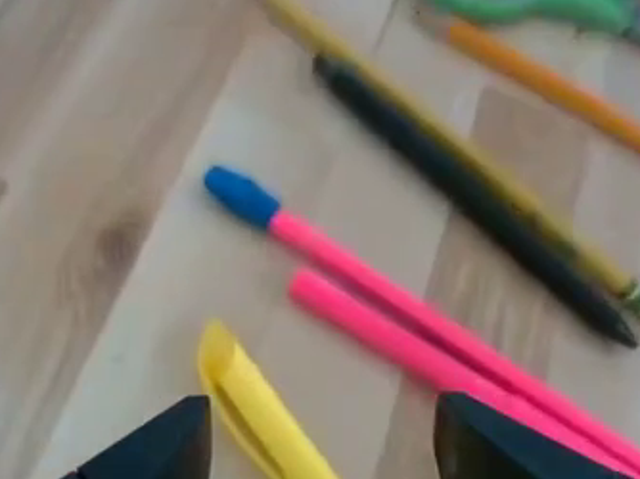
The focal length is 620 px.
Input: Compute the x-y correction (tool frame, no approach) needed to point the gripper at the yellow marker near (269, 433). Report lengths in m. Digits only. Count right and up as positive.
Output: (-0.01, -0.03)
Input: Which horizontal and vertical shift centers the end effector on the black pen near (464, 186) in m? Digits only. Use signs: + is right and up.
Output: (0.05, 0.03)
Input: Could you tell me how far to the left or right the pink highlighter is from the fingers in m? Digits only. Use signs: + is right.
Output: 0.03
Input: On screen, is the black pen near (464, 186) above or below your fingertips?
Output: above
